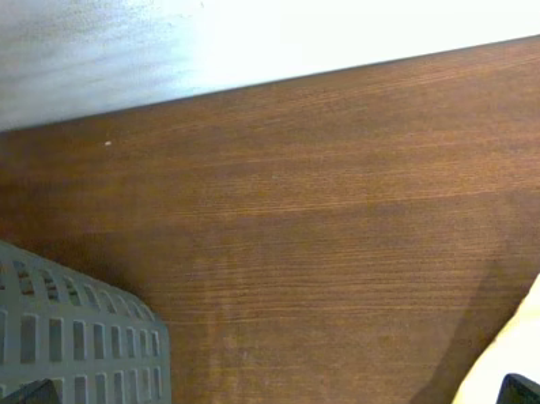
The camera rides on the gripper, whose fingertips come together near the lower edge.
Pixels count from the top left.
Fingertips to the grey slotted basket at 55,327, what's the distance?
About 0.248 meters
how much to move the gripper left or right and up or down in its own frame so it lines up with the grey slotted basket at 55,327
Left 0.150 meters and down 0.104 meters
